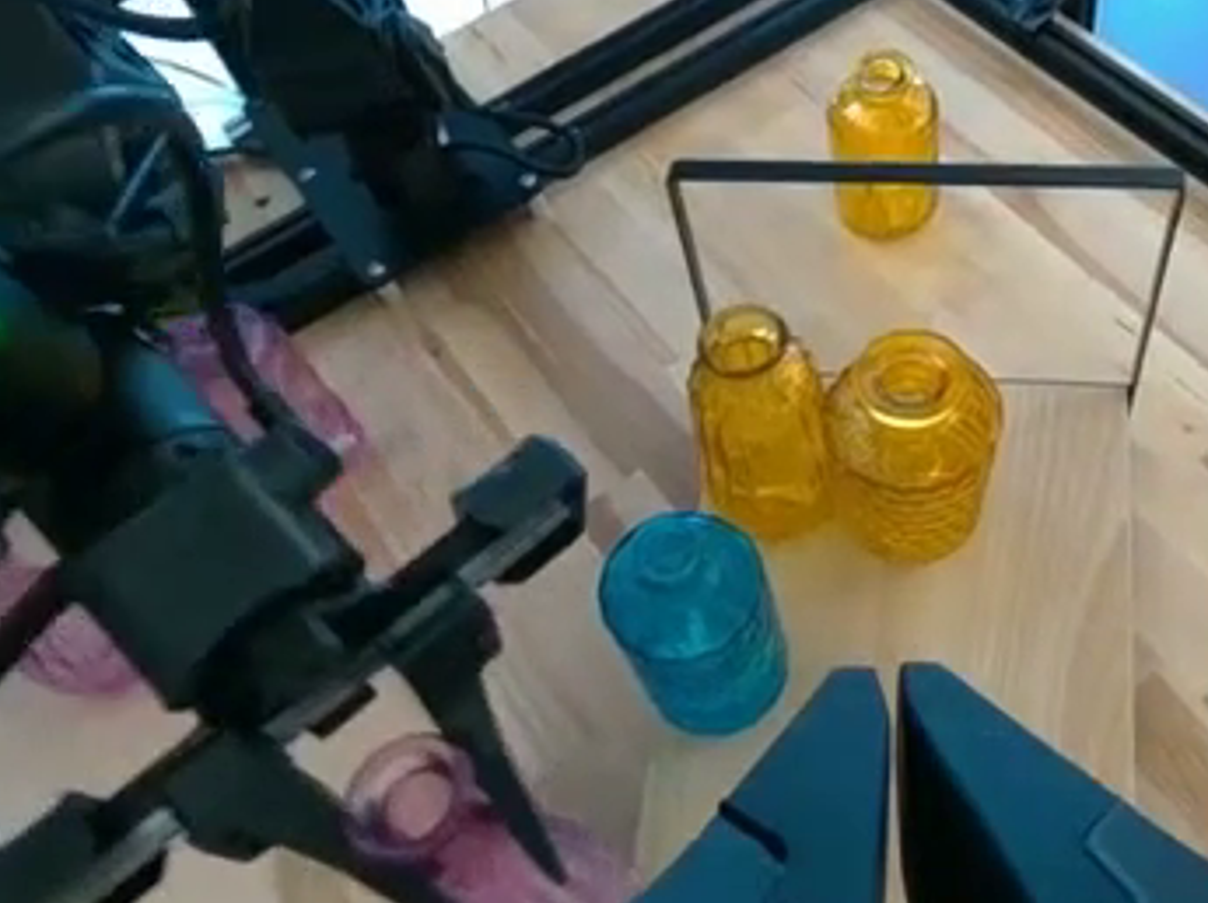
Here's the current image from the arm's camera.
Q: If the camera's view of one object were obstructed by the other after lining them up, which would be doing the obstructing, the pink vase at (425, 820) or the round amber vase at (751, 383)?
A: the pink vase
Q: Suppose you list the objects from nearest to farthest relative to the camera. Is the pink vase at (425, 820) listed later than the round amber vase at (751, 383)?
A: no
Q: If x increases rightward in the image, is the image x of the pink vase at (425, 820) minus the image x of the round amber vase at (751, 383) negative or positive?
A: negative
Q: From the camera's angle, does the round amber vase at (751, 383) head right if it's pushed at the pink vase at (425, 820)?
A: no
